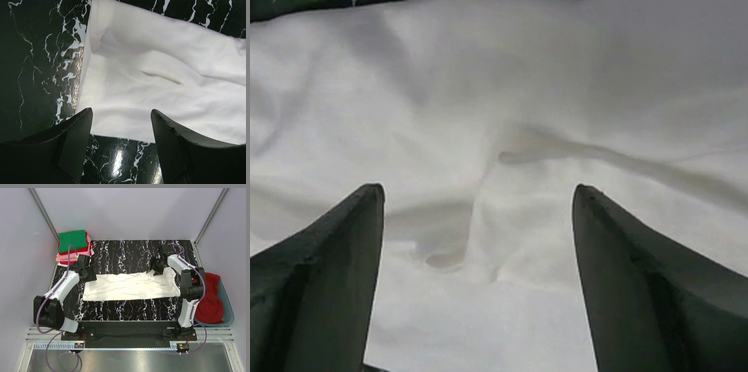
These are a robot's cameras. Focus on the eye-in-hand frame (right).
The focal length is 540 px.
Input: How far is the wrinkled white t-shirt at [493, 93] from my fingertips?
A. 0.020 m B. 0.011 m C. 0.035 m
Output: C
